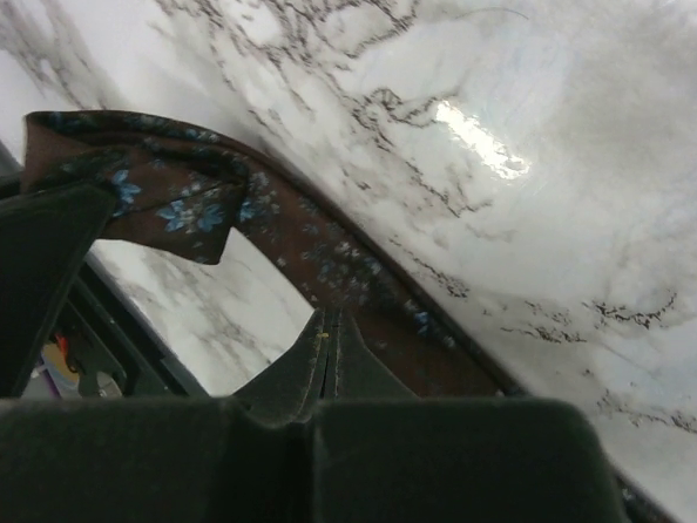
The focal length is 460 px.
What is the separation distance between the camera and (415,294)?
0.155 m

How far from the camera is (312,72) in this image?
5.89 inches

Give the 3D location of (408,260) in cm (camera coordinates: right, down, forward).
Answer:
(2.0, 0.0, 15.5)

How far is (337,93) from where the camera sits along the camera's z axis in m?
0.147

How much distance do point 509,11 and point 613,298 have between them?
7.9cm

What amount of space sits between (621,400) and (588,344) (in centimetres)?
1.9

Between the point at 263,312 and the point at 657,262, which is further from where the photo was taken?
the point at 263,312

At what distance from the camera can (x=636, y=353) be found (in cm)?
12.3

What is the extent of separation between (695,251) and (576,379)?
0.049 meters

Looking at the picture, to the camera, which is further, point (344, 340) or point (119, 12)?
point (119, 12)

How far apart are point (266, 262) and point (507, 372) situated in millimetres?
104

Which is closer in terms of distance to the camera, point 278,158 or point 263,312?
point 278,158

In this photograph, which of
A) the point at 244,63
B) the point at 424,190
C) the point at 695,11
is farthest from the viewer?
the point at 244,63

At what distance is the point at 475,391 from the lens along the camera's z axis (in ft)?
0.488

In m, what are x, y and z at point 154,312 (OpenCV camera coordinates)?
(-0.113, 0.030, 0.269)

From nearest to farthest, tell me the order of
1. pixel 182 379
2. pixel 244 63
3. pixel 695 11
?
pixel 695 11 → pixel 244 63 → pixel 182 379

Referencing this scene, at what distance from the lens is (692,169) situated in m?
0.102

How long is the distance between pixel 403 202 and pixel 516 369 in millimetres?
65

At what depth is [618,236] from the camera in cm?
11.5

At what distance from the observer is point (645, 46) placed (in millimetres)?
99

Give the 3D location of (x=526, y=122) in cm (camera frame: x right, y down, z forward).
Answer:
(4.6, -3.6, 11.8)

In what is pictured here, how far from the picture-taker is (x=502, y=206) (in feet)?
0.426

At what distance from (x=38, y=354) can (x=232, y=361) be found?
0.335 feet
